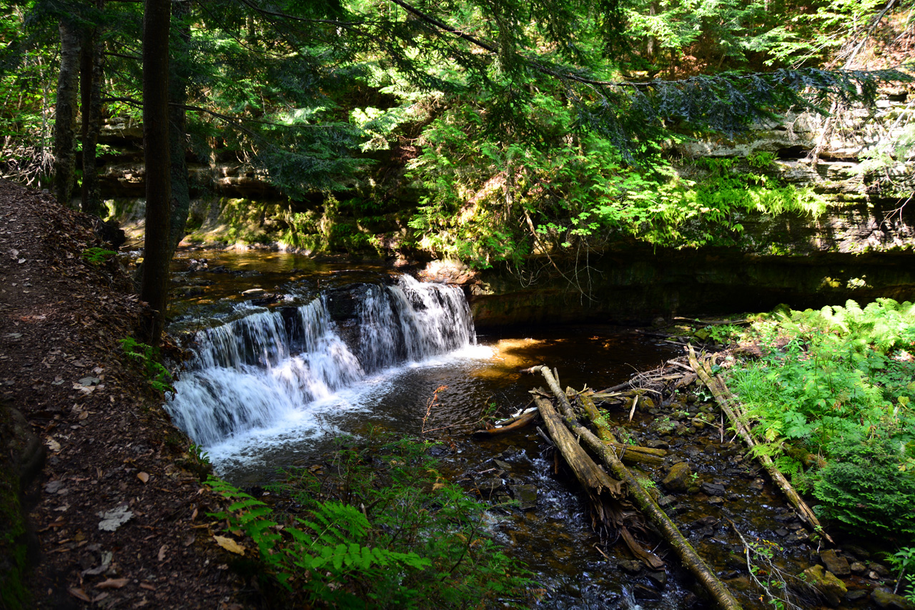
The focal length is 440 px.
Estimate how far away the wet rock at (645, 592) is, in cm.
405.5
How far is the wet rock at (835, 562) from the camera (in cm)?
442.6
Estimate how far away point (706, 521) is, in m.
5.008
